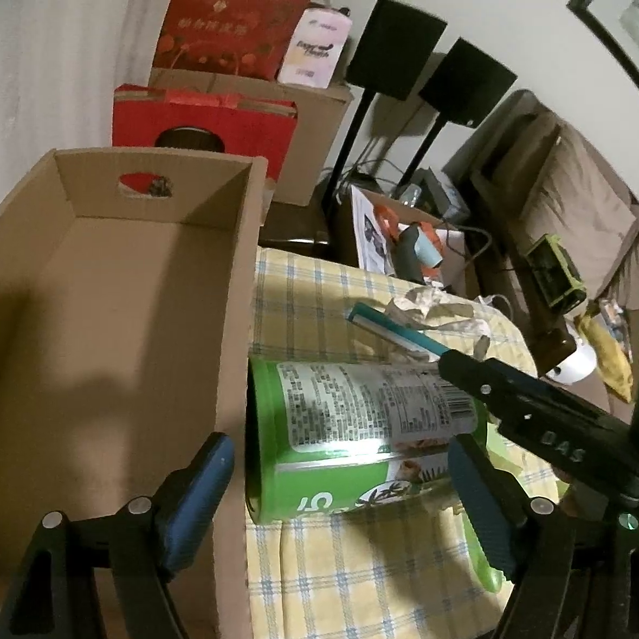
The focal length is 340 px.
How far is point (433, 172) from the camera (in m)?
0.951
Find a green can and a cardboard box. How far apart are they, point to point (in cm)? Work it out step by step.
Green can: pixel (347, 436), depth ≈ 16.3 cm
Cardboard box: pixel (320, 108), depth ≈ 47.9 cm
Difference in the image plane ≈ 46.8 cm
Depth difference = 47.9 − 16.3 = 31.6 cm
Straight-line distance = √(difference in the image plane² + depth difference²) = √(46.8² + 31.6²) = 56.5 cm
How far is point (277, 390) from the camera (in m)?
0.162
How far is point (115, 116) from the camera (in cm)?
32.9
